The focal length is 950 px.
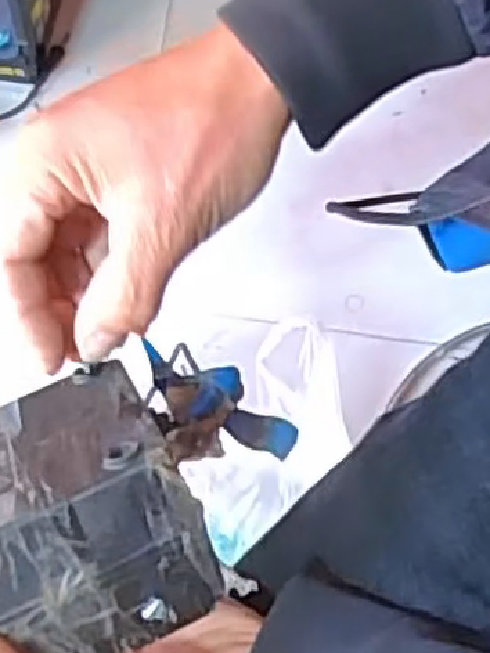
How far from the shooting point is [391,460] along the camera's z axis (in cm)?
40.0

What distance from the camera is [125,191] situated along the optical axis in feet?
1.04

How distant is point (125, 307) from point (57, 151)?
0.195 feet

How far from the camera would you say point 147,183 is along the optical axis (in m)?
0.32

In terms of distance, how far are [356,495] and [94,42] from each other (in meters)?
0.68

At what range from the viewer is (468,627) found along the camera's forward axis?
1.176 feet

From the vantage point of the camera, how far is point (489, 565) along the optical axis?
367mm

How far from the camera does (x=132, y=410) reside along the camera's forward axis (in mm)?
342

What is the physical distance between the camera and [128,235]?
322 mm

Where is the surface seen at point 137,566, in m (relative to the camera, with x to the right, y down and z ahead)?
(-0.035, 0.075, 0.311)

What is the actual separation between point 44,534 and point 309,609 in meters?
0.11

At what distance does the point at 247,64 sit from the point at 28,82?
640mm

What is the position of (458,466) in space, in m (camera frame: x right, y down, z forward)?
(0.082, 0.053, 0.387)

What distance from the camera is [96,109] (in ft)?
1.06

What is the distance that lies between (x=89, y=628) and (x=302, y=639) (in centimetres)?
7.7

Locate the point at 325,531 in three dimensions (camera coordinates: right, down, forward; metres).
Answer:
(0.031, 0.080, 0.391)

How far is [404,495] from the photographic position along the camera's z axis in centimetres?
38.4
